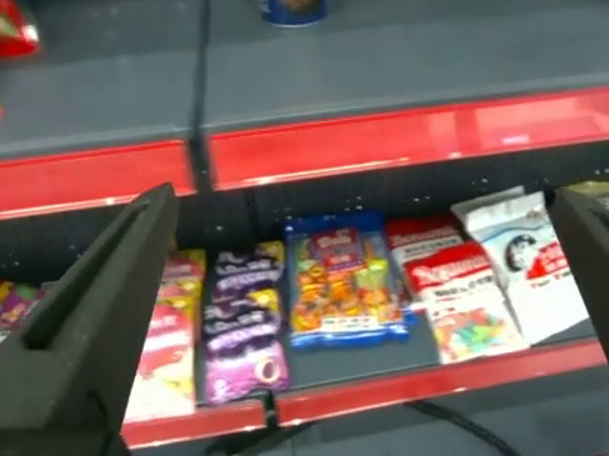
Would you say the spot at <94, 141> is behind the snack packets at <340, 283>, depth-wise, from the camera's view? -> No.
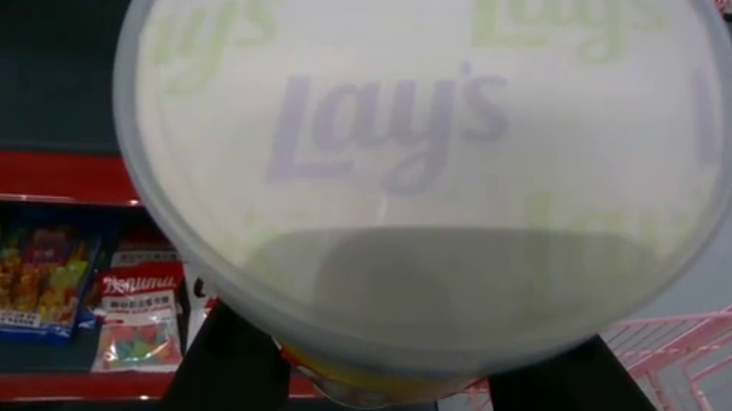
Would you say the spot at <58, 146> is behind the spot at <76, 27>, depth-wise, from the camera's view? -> No.
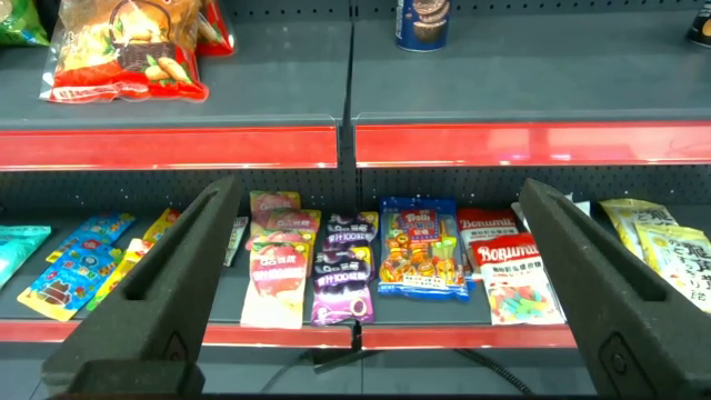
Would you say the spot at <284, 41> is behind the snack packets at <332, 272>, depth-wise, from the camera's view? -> No.
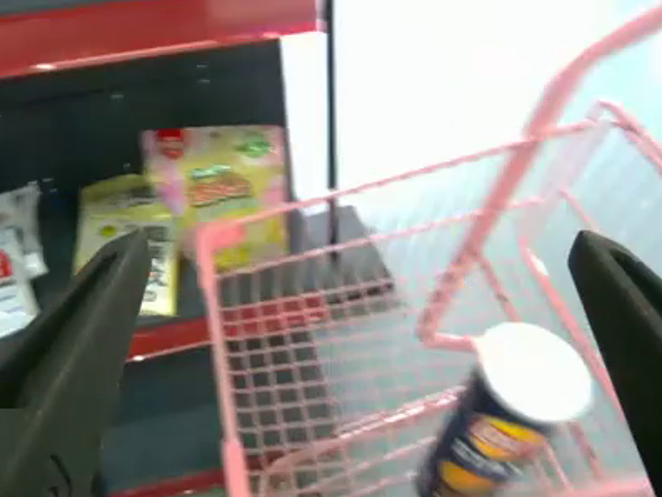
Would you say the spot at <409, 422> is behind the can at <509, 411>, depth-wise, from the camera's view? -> Yes.
